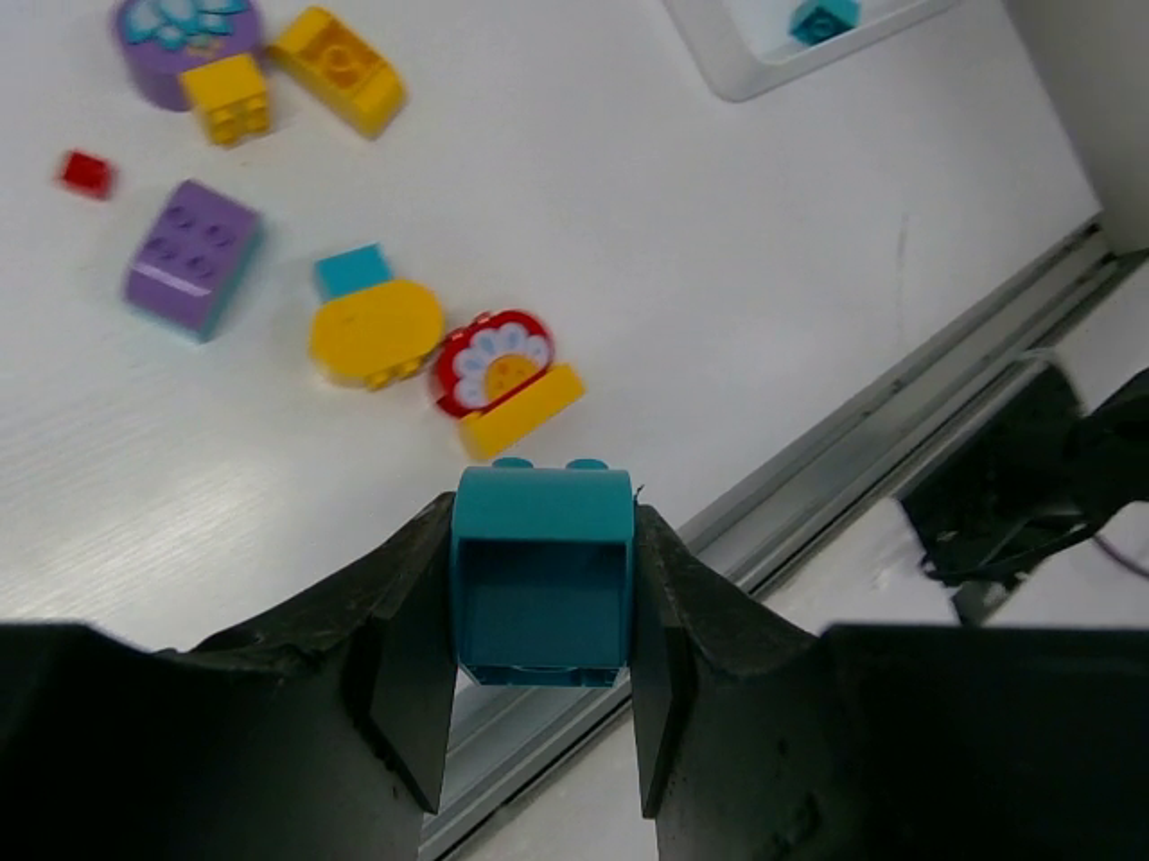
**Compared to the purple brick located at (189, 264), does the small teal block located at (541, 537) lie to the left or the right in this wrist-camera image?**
right

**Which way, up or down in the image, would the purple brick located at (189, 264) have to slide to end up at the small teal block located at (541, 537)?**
down

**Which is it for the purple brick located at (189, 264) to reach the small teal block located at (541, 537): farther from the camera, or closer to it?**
closer

